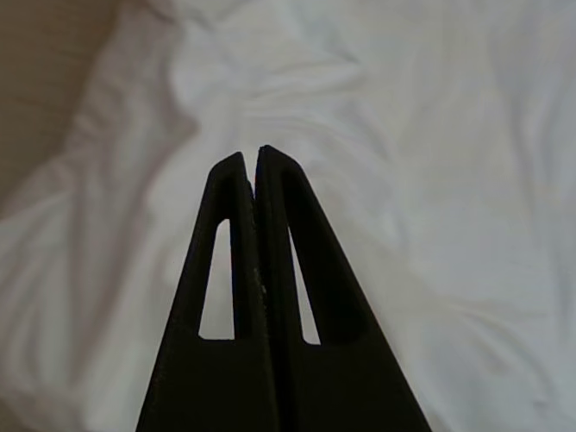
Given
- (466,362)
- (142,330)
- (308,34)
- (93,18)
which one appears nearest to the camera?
(142,330)

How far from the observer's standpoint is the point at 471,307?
508 millimetres

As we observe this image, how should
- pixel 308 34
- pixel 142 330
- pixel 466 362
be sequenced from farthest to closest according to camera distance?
1. pixel 308 34
2. pixel 466 362
3. pixel 142 330

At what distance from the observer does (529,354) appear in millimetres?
516

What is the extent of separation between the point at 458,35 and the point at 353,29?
153mm

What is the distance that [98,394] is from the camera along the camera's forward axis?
37.7 centimetres

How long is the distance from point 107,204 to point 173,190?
7.1 cm

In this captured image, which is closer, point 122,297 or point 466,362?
point 122,297

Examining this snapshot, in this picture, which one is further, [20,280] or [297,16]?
[297,16]

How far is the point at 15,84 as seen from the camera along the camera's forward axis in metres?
1.170

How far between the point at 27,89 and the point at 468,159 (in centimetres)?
97.9

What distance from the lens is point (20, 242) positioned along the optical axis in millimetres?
424

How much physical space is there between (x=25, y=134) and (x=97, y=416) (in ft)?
2.947

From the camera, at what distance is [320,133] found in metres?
0.543

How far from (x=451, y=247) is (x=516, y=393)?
0.439 feet

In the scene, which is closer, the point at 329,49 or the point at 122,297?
the point at 122,297

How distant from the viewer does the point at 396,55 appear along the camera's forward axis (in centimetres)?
66.3

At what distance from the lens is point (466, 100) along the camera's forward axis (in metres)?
0.663

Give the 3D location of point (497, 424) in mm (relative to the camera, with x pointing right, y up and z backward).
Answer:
(180, -183, -531)

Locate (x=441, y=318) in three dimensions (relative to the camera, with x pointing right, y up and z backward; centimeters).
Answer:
(12.5, -8.5, -49.7)

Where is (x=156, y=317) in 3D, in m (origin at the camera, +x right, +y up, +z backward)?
(-0.084, -0.065, -0.351)

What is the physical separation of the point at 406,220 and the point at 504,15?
0.444 metres

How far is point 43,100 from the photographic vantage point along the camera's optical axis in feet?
3.852
